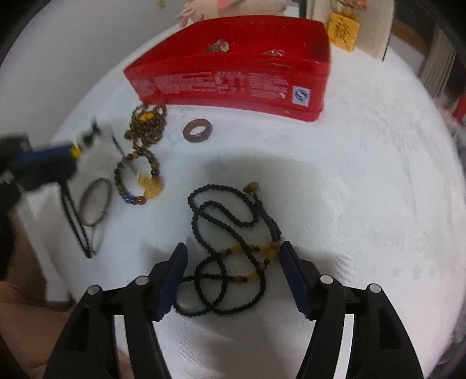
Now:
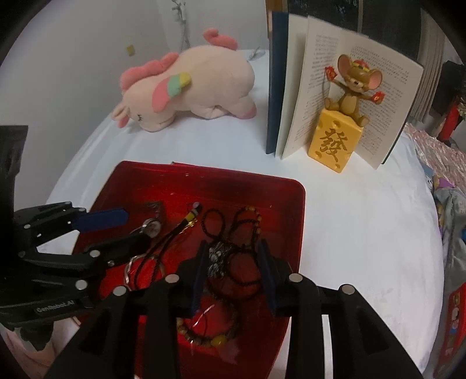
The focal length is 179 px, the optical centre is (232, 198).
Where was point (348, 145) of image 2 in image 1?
[351, 32]
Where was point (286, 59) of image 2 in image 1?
out of view
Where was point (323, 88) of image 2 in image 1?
[330, 3]
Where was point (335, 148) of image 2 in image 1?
[343, 34]
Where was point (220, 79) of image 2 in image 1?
out of view
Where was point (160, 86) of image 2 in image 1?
out of view
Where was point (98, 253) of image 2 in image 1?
on the gripper
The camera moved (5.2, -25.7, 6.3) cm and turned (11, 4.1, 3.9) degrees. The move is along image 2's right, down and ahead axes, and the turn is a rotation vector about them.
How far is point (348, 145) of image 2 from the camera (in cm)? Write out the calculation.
Match in image 1: (351, 32)
Lens distortion: too large to triangulate
Estimated depth ≈ 20.4 cm
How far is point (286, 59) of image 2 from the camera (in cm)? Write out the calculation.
Match in image 1: out of view, so can't triangulate
Estimated depth ≈ 13.9 cm
